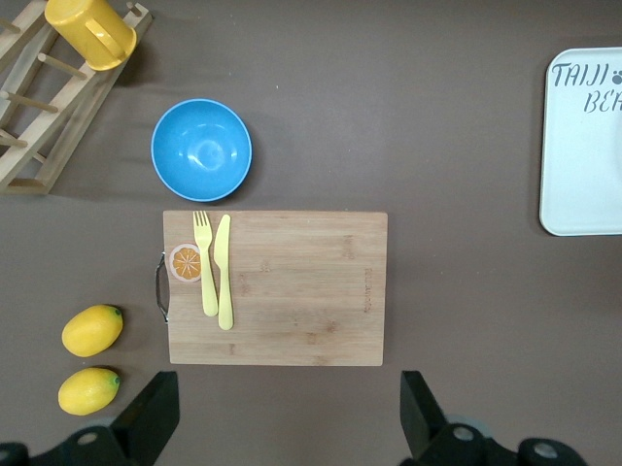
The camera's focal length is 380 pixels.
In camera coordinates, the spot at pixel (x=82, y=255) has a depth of 56.9 centimetres.
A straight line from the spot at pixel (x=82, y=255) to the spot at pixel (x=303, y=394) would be 40.4 centimetres long.
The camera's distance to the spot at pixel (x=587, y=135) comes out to 54.4 centimetres.
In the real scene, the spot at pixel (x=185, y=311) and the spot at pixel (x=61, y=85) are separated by 37.3 centimetres, point to point.
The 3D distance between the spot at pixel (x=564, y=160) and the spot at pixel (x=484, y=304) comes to 24.2 centimetres.
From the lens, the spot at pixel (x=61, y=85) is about 54.0 centimetres away.
